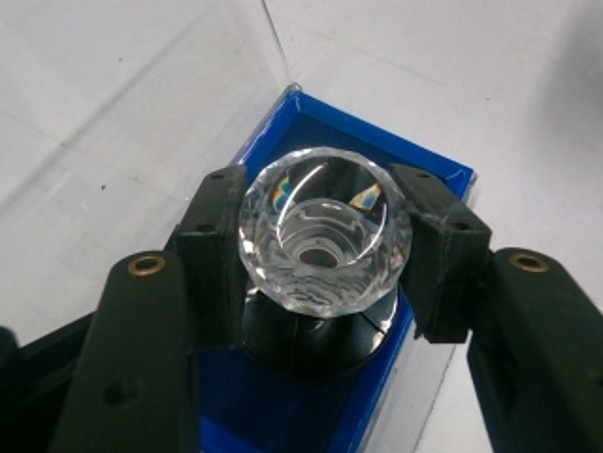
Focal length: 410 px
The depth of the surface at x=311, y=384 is 13cm.
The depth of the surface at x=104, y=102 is 19cm.
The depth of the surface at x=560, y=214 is 18cm.
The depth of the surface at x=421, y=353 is 15cm.
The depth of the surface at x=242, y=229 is 9cm.
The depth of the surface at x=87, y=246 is 16cm.
